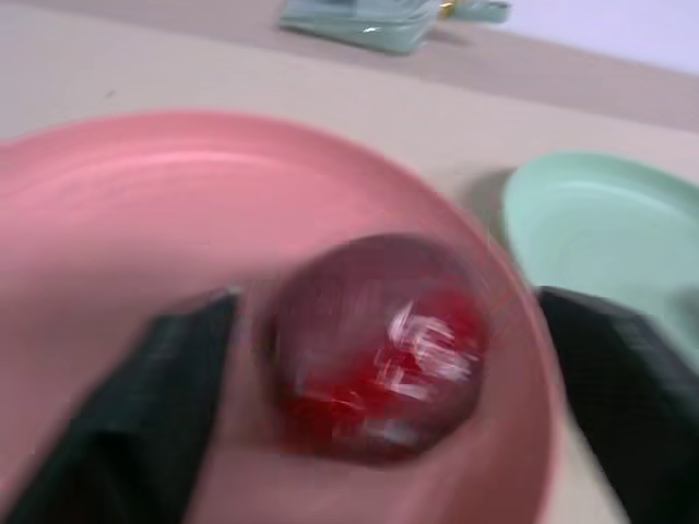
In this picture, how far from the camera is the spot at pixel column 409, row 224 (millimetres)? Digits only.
185
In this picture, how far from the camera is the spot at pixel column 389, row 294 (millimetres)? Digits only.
85
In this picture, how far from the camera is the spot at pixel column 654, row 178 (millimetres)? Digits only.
259
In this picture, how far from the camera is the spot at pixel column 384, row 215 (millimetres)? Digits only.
187
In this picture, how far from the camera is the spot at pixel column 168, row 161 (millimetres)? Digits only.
176
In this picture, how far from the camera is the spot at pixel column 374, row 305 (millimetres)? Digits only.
83
